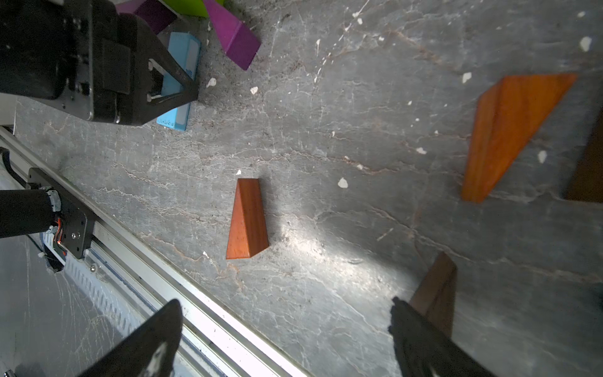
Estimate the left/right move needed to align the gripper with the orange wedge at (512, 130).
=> 106 mm to the right
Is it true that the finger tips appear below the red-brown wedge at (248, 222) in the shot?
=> Yes
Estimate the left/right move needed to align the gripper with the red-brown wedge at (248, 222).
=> 35 mm to the left
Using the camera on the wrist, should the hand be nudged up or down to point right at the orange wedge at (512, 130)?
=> Up
